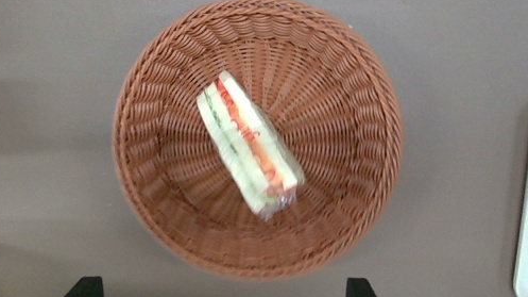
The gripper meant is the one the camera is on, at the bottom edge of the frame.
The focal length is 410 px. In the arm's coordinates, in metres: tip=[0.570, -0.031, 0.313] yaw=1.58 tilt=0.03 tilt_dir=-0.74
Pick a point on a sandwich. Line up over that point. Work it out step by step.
Sandwich: at (248, 159)
Going straight down, the gripper lands at: (248, 167)
Offset right in the picture: about -0.001 m
Offset up in the picture: about 0.007 m
Picture right, in the arm's axes = (cos(yaw), sin(yaw)) = (cos(1.58), sin(1.58)) = (-0.009, 1.000)
Picture up, in the arm's axes = (-sin(yaw), cos(yaw)) = (-1.000, -0.009)
Move = offset right * picture right + offset up * picture up = -0.001 * (-0.009, 1.000) + 0.007 * (-1.000, -0.009) = (-0.007, -0.001) m
Goal = tip + move = (0.570, -0.031) + (-0.007, -0.001) = (0.563, -0.032) m
Distance to move = sqrt((-0.007)^2 + (-0.001)^2) = 0.007 m
Lined up to begin with (within 0.02 m)? 0.007 < 0.02, so yes
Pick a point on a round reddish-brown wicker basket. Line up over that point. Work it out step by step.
Round reddish-brown wicker basket: at (145, 157)
Going straight down, the gripper lands at: (248, 167)
Offset right in the picture: about -0.116 m
Offset up in the picture: about -0.006 m, ignoring height (the point only appears above the landing spot because of the viewpoint)
Picture right, in the arm's axes = (cos(yaw), sin(yaw)) = (cos(1.58), sin(1.58)) = (-0.009, 1.000)
Picture up, in the arm's axes = (-sin(yaw), cos(yaw)) = (-1.000, -0.009)
Move = offset right * picture right + offset up * picture up = -0.116 * (-0.009, 1.000) + (-0.006) * (-1.000, -0.009) = (0.007, -0.116) m
Goal = tip + move = (0.570, -0.031) + (0.007, -0.116) = (0.577, -0.147) m
Distance to move = sqrt(0.007^2 + (-0.116)^2) = 0.116 m
Lined up to begin with (within 0.02 m)? 0.116 >= 0.02, so no
